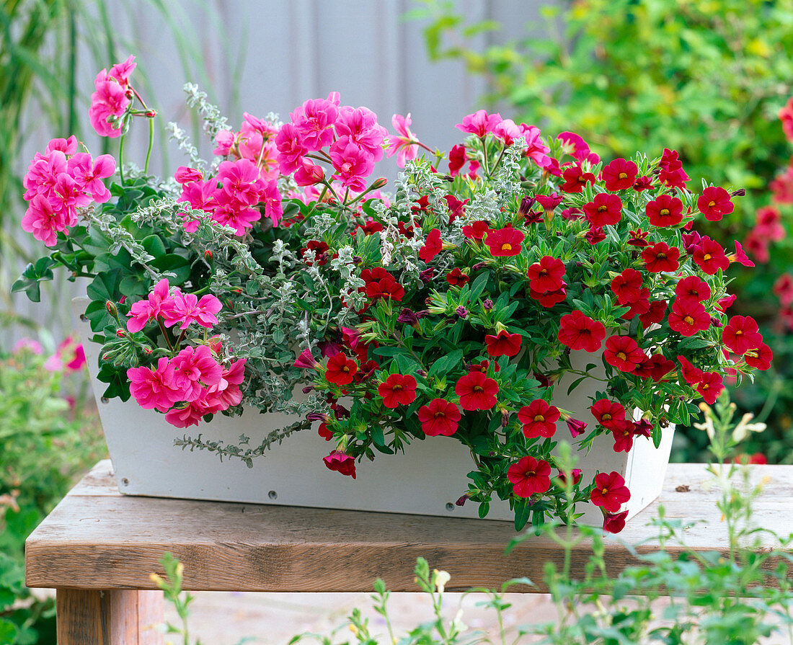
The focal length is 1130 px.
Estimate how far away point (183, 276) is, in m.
1.135
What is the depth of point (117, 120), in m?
1.186
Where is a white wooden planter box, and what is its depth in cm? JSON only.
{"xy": [320, 483], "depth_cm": 119.3}
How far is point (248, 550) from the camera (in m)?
1.107
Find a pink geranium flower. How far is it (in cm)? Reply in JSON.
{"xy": [191, 310], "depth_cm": 105.4}
